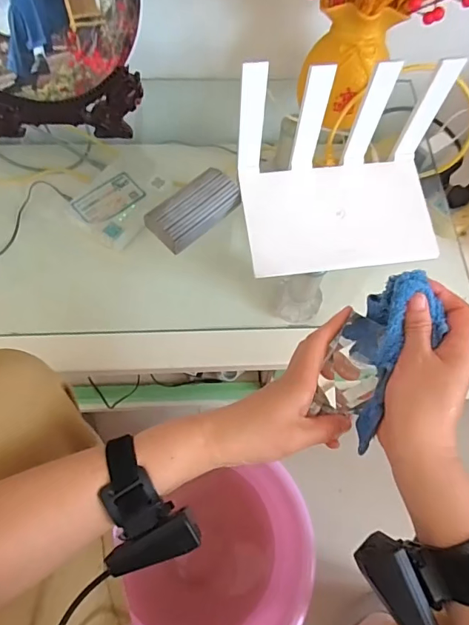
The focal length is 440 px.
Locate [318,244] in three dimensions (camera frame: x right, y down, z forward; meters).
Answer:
(0.100, -0.082, 0.529)

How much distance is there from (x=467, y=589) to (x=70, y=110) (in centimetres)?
62.5

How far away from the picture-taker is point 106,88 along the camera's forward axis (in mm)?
536

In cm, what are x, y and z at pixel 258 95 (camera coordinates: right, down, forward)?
(2.4, -22.3, 45.5)

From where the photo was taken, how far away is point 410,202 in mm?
538

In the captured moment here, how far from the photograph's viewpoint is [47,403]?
0.383 metres

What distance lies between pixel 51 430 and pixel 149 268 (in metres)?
0.339

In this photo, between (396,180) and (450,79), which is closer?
(450,79)

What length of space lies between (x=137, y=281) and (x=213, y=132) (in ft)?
0.924

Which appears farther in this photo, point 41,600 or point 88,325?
point 88,325

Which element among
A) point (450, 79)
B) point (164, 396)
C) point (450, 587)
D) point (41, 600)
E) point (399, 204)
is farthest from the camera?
point (164, 396)

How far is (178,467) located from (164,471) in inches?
0.43

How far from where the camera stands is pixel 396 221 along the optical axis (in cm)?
53.0

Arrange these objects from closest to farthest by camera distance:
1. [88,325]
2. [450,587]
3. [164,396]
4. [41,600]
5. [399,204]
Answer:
[450,587], [41,600], [399,204], [88,325], [164,396]

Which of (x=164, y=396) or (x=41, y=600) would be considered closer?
(x=41, y=600)

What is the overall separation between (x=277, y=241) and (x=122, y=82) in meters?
0.264

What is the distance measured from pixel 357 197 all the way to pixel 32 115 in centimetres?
41.9

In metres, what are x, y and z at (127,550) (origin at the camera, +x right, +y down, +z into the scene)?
(-0.082, 0.181, 0.336)

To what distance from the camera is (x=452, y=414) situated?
31.8cm

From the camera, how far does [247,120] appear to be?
480 mm

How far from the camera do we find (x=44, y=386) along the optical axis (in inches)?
15.35

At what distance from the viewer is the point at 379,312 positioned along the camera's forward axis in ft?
1.227

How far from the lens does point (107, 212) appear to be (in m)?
0.650
